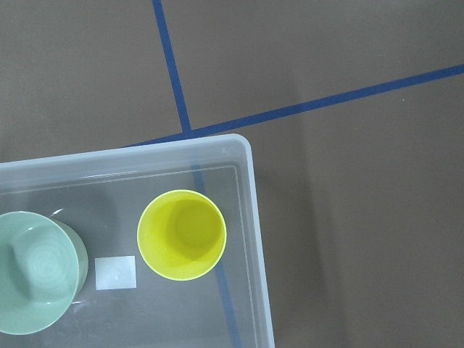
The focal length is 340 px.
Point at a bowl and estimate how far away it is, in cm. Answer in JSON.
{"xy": [36, 272], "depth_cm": 37.1}
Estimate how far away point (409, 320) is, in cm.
35.5
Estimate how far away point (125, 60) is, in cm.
38.2
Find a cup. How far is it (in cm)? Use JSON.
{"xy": [182, 234], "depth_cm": 36.5}
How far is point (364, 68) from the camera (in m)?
0.372
